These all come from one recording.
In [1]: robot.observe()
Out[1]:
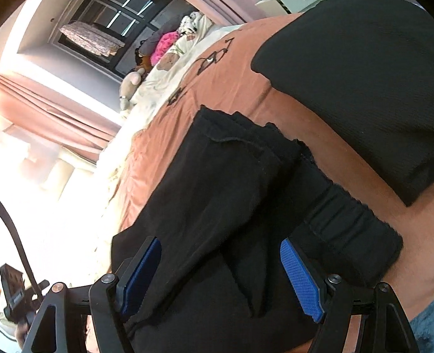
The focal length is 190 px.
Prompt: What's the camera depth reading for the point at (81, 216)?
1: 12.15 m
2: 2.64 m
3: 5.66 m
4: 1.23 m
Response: 4

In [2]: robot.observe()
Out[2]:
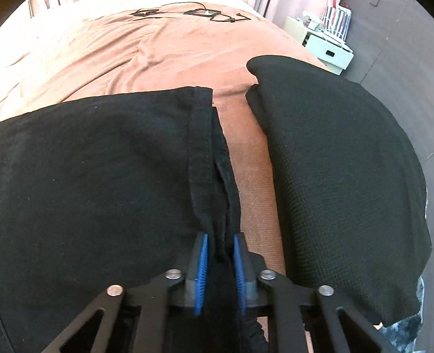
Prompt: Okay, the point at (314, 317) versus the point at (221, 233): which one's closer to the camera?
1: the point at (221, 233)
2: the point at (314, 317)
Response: 2

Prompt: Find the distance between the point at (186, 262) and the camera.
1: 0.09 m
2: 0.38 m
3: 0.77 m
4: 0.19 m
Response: 1

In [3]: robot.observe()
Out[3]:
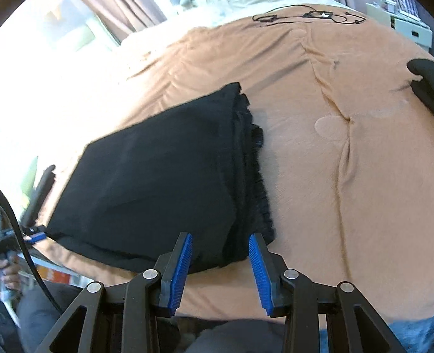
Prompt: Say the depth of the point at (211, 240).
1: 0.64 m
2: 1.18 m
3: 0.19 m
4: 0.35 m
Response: 3

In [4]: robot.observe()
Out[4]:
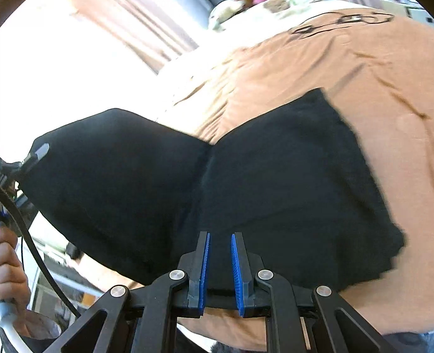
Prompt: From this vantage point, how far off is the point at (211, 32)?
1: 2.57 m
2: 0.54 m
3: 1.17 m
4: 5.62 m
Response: 3

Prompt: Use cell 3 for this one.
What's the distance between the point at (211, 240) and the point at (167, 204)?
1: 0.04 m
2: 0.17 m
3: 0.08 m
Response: 3

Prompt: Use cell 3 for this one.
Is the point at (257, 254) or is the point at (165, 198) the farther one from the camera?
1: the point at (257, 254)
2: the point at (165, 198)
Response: 2

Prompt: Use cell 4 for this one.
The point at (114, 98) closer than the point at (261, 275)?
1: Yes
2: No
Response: 2

